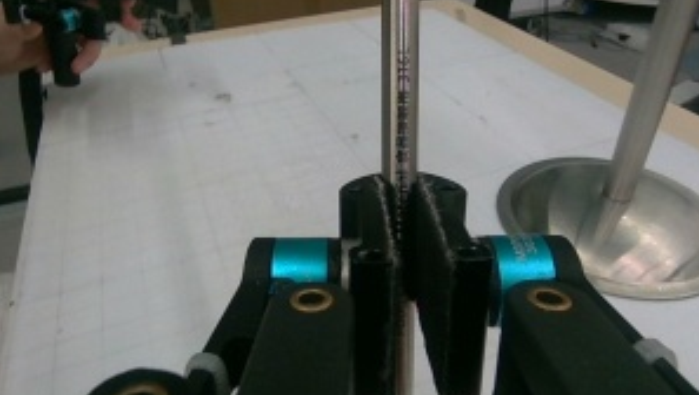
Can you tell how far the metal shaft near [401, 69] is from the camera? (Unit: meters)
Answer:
0.094 meters
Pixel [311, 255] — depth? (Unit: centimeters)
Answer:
8.9 centimeters
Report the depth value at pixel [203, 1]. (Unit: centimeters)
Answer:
239.5 centimeters
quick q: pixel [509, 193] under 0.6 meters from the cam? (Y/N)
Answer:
Y
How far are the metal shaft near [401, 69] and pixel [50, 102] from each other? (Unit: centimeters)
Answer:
53.5 centimeters
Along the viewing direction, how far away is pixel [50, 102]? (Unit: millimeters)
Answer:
520 millimeters
